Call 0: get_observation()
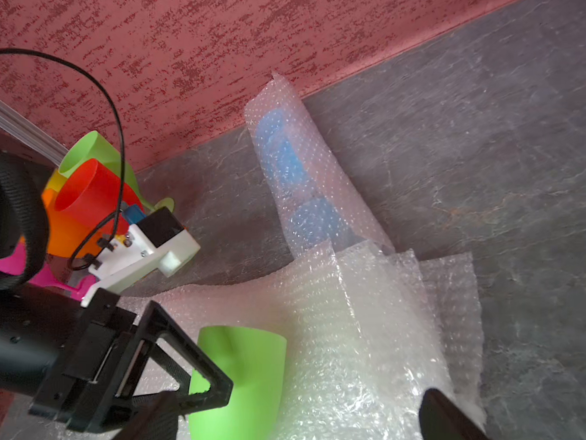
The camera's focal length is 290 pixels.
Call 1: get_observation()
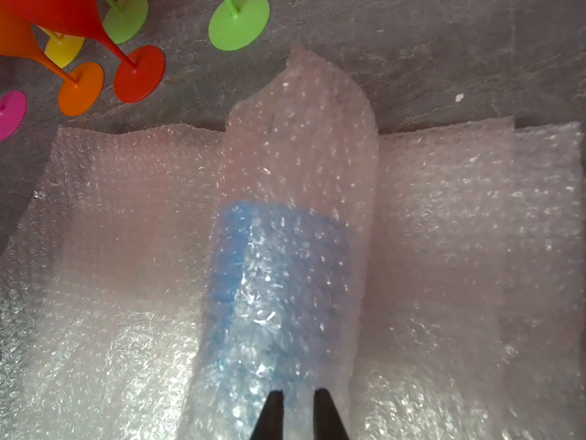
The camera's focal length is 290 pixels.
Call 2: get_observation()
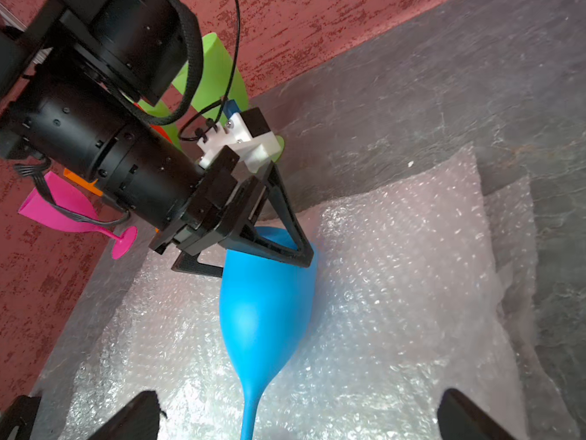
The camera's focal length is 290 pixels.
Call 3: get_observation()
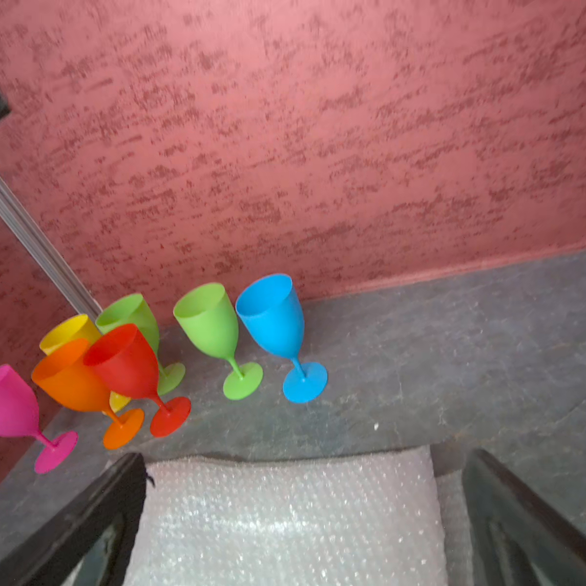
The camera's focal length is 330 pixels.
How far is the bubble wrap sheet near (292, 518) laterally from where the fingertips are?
Estimate: 0.8 centimetres to the left.
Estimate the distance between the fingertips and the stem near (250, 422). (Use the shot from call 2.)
Close to 12.5 centimetres.
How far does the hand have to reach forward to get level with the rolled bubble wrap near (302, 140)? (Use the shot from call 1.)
About 8.1 centimetres.
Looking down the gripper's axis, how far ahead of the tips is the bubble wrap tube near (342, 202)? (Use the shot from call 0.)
21.0 centimetres forward.
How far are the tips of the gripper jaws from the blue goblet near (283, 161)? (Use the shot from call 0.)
Estimated at 28.5 centimetres.
